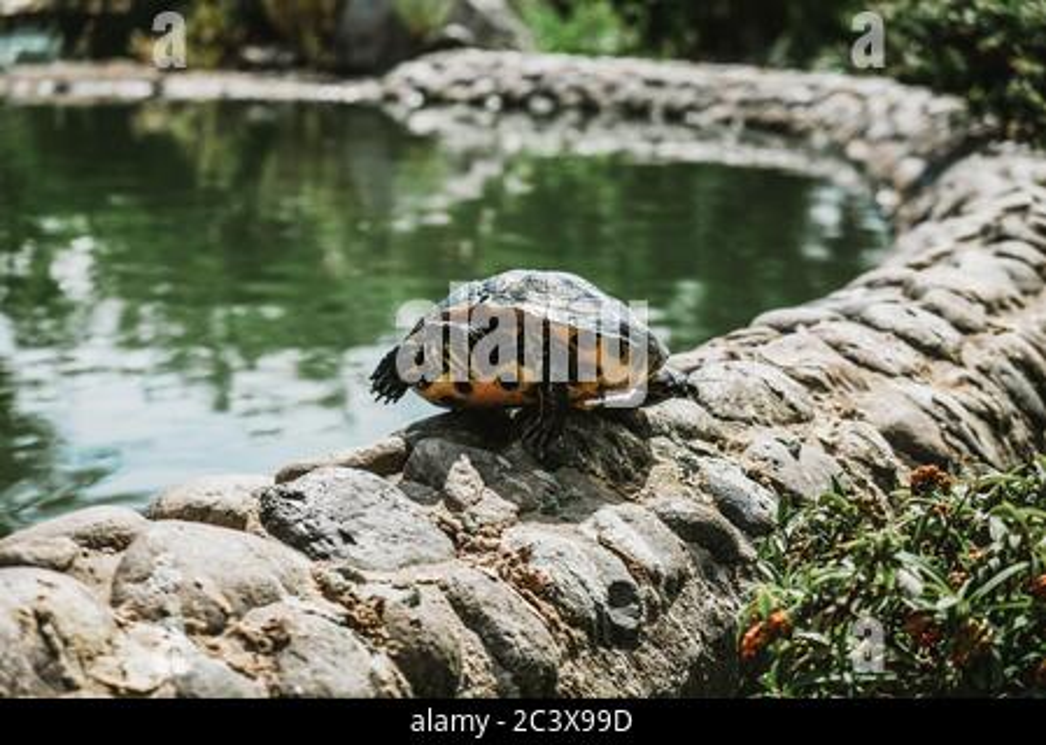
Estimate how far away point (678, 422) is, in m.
3.743
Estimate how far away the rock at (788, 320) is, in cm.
475.4
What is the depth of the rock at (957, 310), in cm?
487.5
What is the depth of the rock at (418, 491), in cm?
320.6
